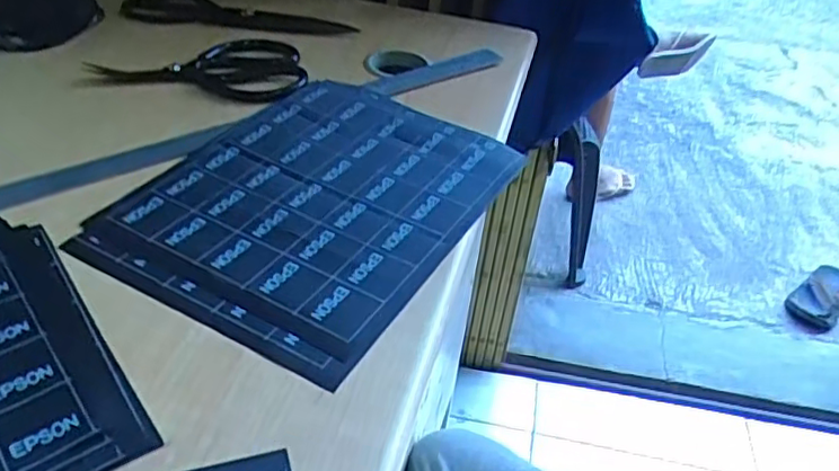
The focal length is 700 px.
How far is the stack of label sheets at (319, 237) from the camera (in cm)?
51.9
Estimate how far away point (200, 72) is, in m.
0.63
